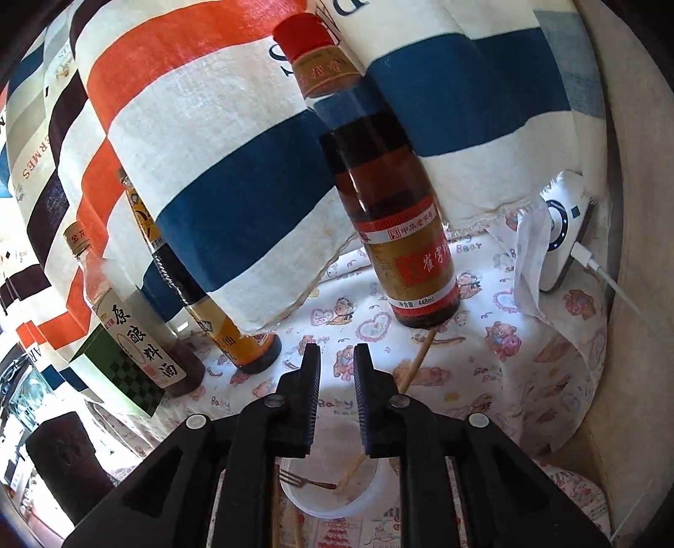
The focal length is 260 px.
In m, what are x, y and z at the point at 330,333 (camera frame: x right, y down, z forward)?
(-0.006, 0.048, 0.250)

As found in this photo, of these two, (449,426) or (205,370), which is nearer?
(449,426)

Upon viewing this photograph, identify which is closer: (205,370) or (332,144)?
(332,144)

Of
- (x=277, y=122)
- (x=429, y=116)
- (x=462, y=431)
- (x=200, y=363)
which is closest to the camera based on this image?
(x=462, y=431)

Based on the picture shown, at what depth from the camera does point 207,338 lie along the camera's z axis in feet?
1.122

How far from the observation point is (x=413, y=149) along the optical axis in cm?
14.1

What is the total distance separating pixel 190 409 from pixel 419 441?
1.008 ft

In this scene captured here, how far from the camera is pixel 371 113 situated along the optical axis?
0.440ft

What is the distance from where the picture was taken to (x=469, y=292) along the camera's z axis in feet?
0.682

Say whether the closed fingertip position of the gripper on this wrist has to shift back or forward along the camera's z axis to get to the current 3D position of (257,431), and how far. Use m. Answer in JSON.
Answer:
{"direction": "back", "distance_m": 0.064}

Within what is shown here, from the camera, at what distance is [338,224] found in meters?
0.194

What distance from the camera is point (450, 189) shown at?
0.137m

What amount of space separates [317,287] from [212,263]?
0.500ft

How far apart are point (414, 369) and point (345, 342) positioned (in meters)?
0.074

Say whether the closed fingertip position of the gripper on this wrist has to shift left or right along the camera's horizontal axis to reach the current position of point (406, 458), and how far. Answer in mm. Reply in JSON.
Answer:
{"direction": "right", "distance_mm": 17}

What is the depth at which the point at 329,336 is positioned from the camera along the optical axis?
0.818 feet

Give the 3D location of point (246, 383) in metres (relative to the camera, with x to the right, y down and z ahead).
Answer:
(-0.095, 0.104, 0.245)

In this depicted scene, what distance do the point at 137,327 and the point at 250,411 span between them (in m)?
0.247

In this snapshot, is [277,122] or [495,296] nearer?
[277,122]

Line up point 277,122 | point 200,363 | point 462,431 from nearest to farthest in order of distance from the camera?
point 462,431 → point 277,122 → point 200,363

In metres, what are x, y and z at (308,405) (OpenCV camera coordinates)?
(-0.010, 0.042, 0.084)

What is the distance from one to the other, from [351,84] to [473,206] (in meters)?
0.107

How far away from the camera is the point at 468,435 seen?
0.196 feet

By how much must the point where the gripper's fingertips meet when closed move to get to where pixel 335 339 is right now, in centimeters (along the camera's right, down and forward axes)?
(-0.3, 1.6, 11.1)

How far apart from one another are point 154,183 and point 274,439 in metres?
0.153

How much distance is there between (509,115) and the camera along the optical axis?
0.100 meters

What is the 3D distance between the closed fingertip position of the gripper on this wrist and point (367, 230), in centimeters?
8.9
